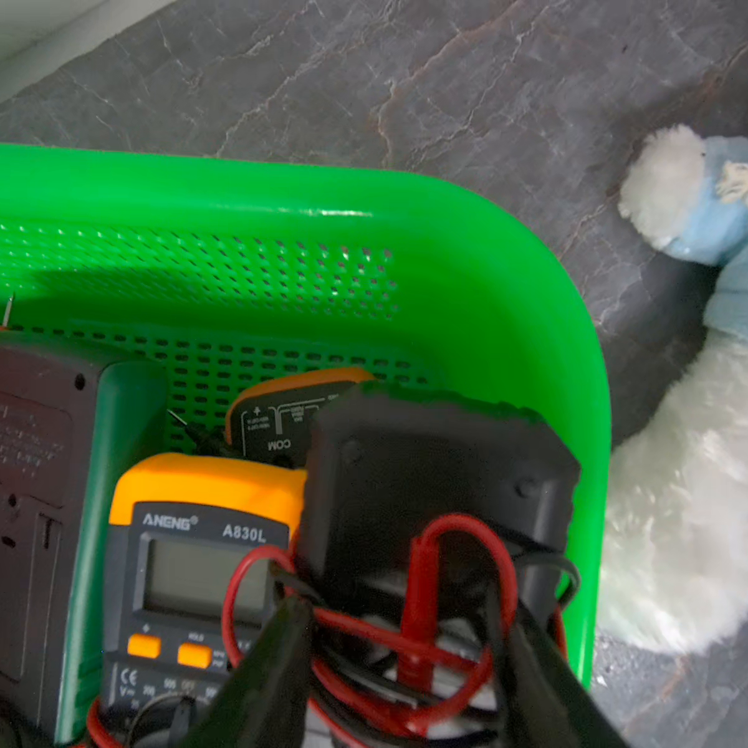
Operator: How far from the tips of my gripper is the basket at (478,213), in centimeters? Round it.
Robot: 10 centimeters
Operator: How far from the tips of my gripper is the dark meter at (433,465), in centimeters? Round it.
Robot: 3 centimeters
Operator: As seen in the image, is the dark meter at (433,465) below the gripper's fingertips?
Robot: no
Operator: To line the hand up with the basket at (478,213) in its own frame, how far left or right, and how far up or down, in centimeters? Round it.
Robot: 2 centimeters to the right and 7 centimeters up
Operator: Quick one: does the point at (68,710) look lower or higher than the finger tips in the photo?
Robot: lower
